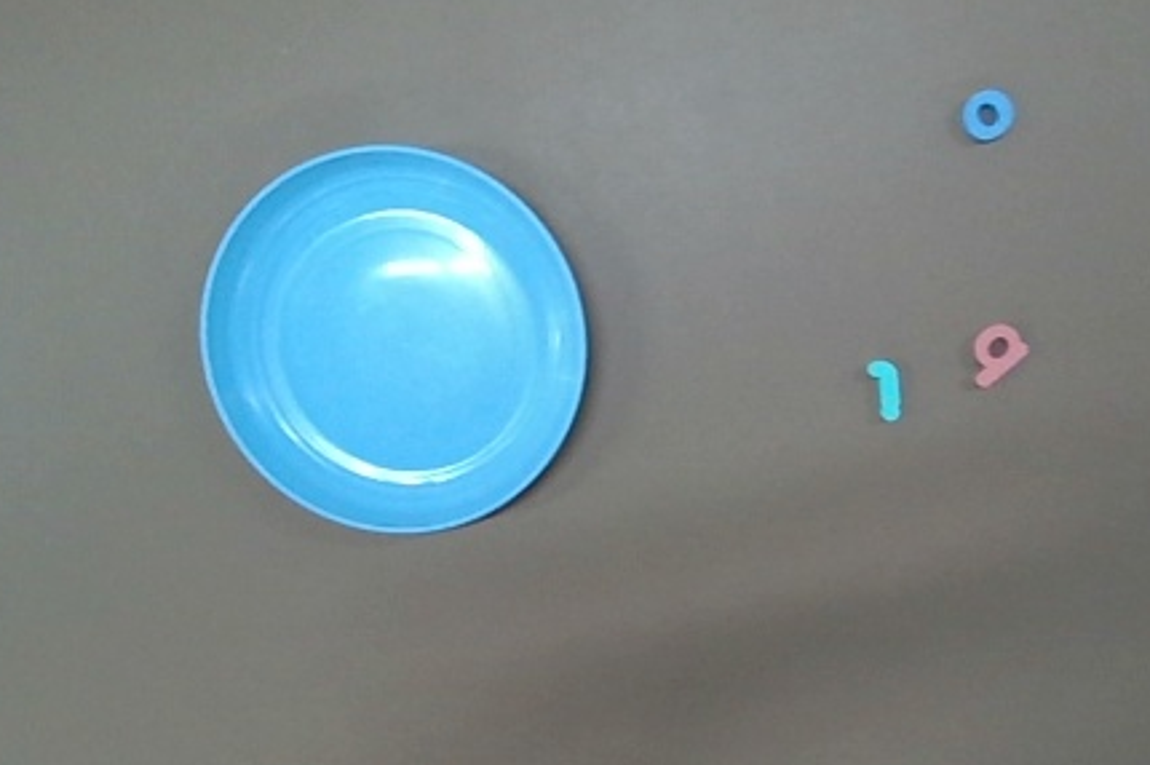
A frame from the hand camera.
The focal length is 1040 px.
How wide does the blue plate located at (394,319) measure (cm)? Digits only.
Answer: 19.6
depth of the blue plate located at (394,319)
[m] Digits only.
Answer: 0.545
